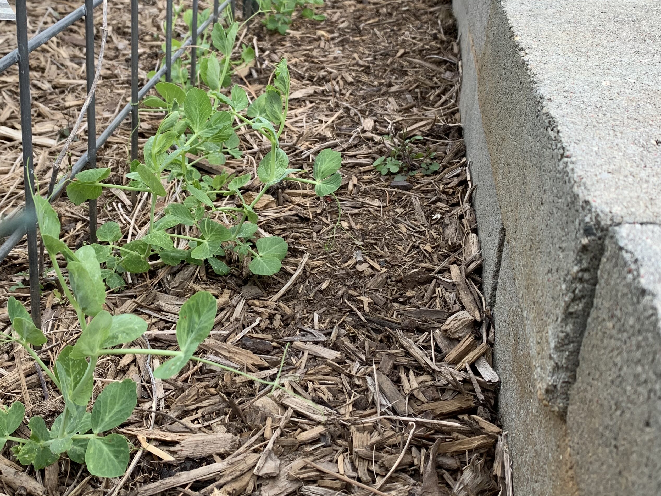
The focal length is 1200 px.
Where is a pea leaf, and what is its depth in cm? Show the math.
Pixel: (190, 331)
Edges: (165, 378), (209, 292)
Size in pixels = √((209 − 165)² + (378 − 292)²) = 97 px
Physical size ≈ 4.5 cm
Distance from the camera = focal length × physical size ÷ size in pixels = 1200 × 4.5 ÷ 97 = 55.7 cm
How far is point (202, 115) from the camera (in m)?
0.717
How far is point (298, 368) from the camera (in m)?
0.660
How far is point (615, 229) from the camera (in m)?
0.481
